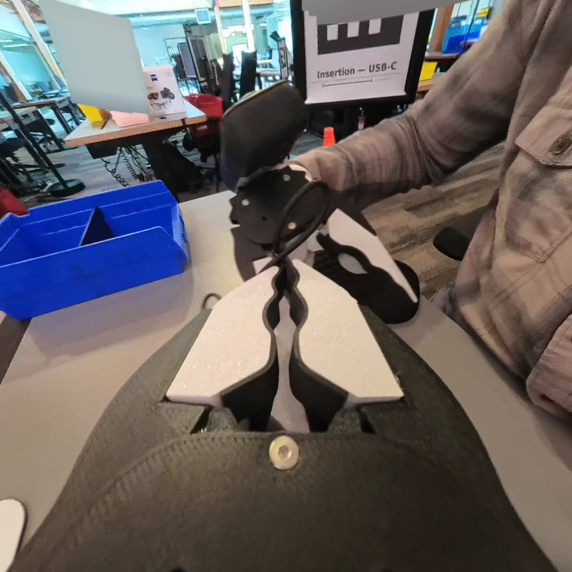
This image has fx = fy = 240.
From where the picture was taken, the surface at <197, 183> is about 2.593 metres away.
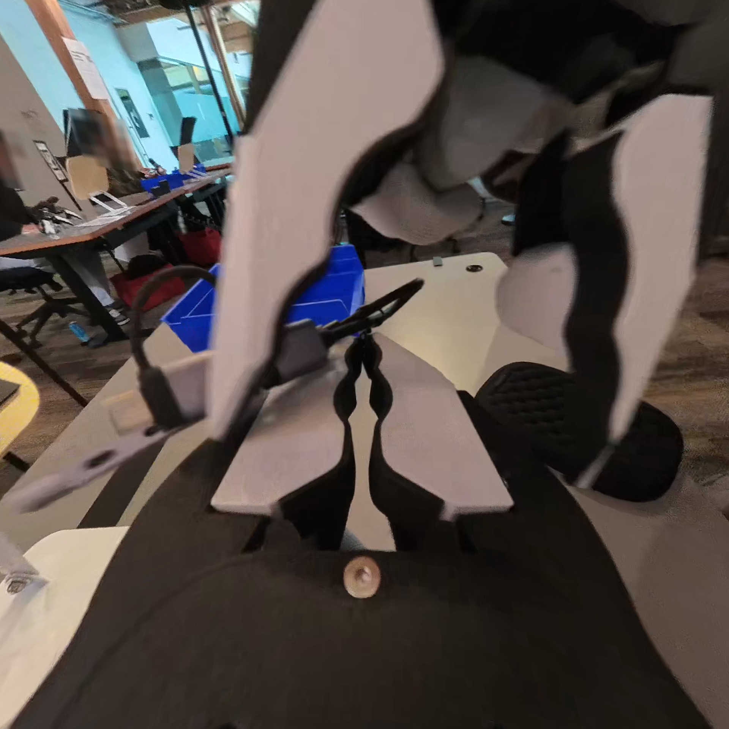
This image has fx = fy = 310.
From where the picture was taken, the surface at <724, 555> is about 0.234 metres away.
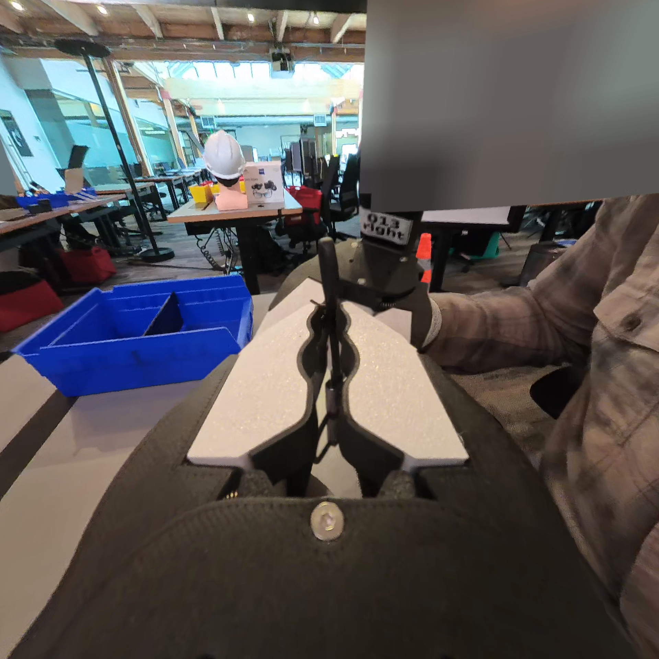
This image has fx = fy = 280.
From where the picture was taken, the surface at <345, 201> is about 3.153 metres away.
